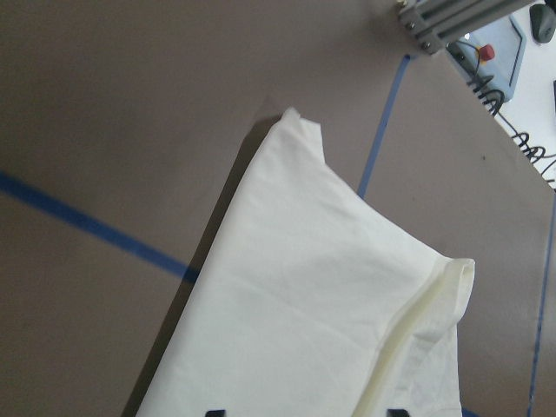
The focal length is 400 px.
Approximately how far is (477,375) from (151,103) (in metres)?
0.505

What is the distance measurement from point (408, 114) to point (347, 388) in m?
0.287

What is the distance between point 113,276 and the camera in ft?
0.775

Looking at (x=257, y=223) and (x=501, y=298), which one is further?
(x=501, y=298)

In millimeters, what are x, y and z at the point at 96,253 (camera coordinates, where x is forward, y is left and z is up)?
(231, 104, -24)

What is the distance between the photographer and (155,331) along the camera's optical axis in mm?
249

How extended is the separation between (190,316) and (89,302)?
0.060 metres

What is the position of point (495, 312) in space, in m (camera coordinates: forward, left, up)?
(0.546, -0.294, -0.137)

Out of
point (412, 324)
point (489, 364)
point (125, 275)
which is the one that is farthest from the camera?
point (489, 364)

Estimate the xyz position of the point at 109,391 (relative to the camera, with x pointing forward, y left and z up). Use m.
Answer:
(0.235, 0.099, -0.105)

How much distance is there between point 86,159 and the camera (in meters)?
0.231

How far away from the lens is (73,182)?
22.7cm

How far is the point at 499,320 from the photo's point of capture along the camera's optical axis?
550 millimetres

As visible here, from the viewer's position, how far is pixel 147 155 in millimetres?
252

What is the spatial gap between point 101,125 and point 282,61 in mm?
158

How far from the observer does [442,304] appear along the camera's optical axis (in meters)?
0.404

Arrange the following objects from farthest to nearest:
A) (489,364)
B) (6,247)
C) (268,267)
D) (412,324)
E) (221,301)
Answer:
(489,364) > (412,324) > (268,267) > (221,301) > (6,247)

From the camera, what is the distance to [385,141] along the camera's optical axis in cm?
41.5

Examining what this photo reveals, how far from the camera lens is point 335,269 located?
1.071 feet

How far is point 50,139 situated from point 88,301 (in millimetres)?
93

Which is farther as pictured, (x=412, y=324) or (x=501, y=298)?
(x=501, y=298)

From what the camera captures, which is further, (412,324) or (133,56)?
(412,324)

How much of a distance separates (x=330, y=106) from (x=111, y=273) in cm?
23.3
